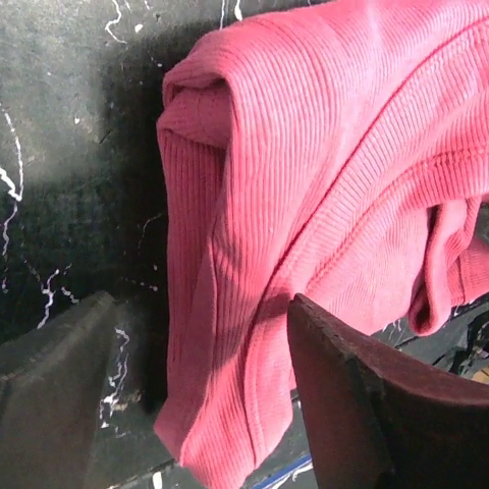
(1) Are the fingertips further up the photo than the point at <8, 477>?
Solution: Yes
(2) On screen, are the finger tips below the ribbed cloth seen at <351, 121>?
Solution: Yes
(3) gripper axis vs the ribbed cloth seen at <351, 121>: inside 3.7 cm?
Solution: No
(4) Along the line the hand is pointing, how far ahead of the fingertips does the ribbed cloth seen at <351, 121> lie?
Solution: About 2 cm
